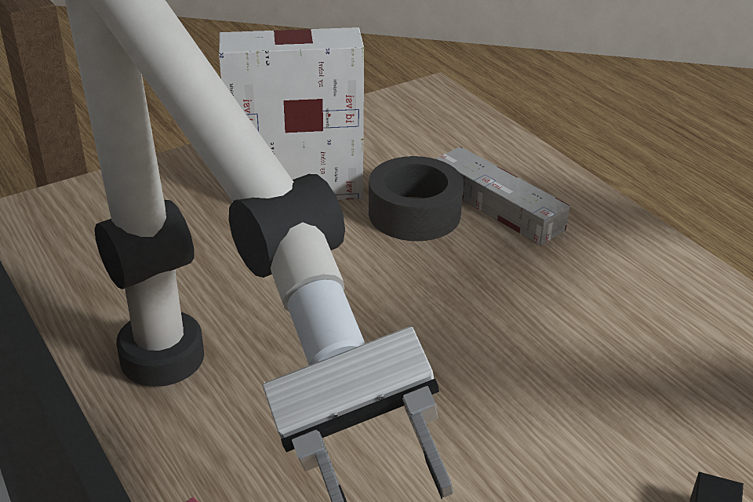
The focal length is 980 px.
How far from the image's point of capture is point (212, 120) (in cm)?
73.7

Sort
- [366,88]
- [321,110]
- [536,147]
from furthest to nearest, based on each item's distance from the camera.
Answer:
[366,88] → [536,147] → [321,110]

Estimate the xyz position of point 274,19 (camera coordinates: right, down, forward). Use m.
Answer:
(-0.365, -0.833, 3.521)

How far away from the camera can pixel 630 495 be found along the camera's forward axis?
855 millimetres

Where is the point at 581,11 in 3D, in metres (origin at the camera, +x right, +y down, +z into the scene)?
(0.691, -0.807, 3.300)

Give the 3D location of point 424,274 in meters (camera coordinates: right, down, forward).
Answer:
(0.054, 0.026, 1.102)

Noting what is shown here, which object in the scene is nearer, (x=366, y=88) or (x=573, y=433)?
(x=573, y=433)

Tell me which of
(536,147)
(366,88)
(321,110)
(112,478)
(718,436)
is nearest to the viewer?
(112,478)

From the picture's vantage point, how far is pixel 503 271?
1.107 m

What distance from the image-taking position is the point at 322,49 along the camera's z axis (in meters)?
1.094

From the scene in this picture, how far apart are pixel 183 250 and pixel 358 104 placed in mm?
342

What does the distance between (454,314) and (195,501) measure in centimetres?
35.7

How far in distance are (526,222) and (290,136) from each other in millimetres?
295

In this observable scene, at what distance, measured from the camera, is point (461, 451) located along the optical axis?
2.930ft

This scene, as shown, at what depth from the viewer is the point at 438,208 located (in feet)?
3.706

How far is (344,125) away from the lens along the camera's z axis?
1.156m

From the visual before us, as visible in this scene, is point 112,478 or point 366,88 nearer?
point 112,478

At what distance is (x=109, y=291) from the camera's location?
1.069 meters

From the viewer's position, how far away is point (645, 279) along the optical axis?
1.099 metres

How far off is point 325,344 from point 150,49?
259mm

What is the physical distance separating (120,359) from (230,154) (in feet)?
1.024

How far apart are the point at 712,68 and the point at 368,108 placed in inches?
88.78
